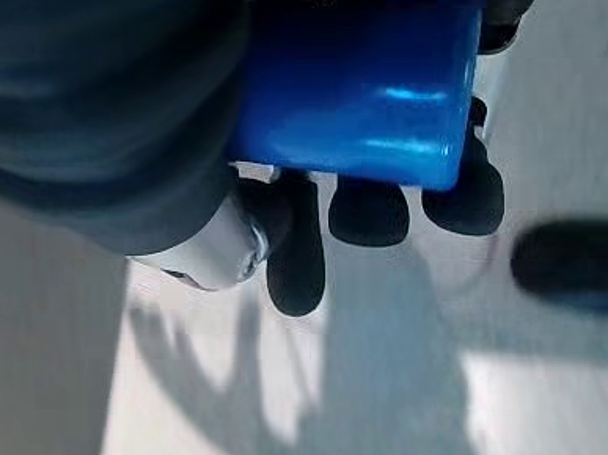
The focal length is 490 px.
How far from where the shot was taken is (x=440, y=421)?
0.40 m

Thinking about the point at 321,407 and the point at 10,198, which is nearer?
the point at 10,198

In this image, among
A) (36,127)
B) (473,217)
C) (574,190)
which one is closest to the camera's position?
(36,127)

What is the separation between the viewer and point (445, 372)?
0.40m

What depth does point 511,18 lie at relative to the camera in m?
0.11

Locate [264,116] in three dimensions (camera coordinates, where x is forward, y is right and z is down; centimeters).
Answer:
(9.9, -0.8, -2.2)

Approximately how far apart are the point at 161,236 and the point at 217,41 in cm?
3.5

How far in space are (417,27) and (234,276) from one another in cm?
6.3

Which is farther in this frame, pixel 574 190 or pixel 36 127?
pixel 574 190

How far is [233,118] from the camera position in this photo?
0.08 m

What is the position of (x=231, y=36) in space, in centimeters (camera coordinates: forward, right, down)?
(7.1, -1.0, -2.6)

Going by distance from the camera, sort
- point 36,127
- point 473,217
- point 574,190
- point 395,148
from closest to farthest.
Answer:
1. point 36,127
2. point 395,148
3. point 473,217
4. point 574,190

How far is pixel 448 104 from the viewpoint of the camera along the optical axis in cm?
9.2

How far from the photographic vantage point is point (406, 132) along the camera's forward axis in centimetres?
9.3

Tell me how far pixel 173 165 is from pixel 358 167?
0.131 feet

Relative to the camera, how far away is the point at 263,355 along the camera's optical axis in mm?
405

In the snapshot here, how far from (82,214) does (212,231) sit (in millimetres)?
24

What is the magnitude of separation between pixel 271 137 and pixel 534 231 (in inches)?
13.91

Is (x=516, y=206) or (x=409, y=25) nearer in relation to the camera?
(x=409, y=25)

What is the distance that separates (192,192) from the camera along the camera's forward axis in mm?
81

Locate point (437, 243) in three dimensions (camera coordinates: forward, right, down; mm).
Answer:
(401, 109, 14)

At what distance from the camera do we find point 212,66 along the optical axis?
68 millimetres

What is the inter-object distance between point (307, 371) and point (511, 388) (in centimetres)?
16.8
